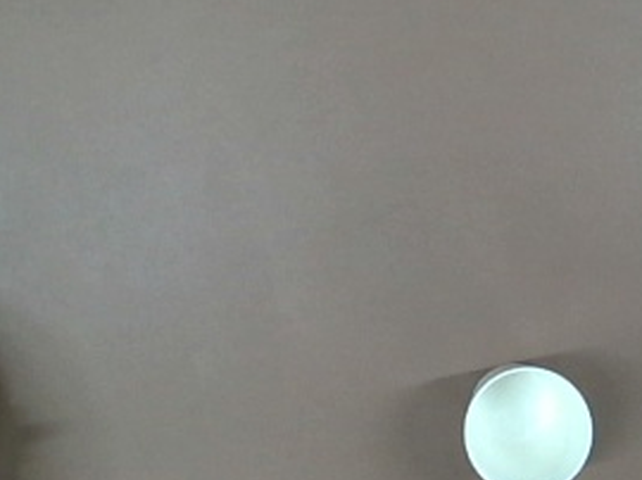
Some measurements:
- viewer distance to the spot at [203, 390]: 64 cm
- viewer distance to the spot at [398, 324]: 62 cm
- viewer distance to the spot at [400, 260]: 62 cm
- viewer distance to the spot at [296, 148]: 63 cm
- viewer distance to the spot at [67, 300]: 65 cm
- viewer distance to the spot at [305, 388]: 63 cm
